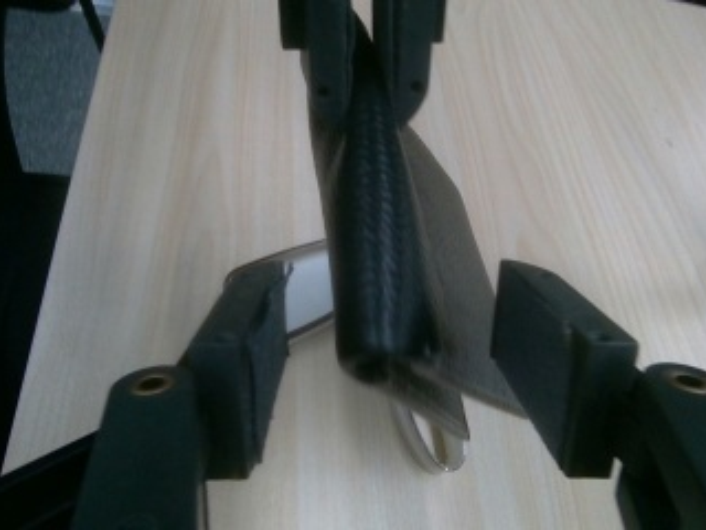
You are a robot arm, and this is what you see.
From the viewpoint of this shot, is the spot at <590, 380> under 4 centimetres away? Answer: No
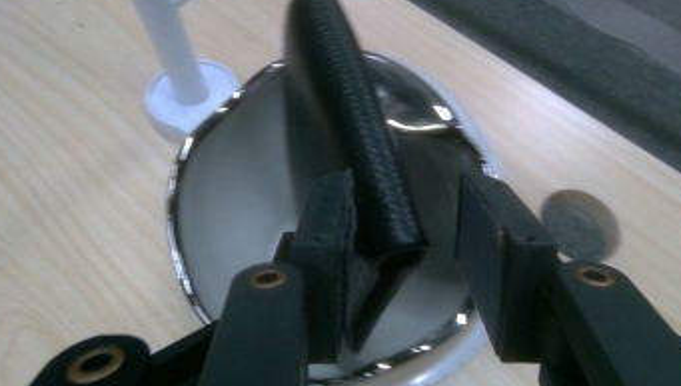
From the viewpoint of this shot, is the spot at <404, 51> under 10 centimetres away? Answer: No
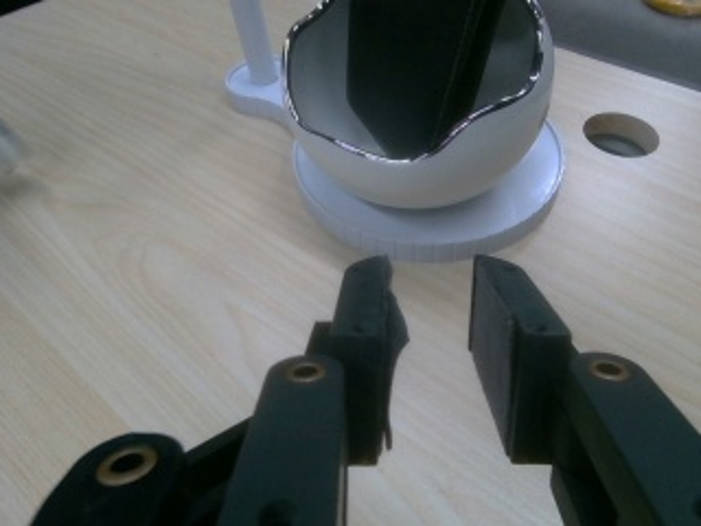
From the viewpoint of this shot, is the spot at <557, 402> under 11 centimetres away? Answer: Yes
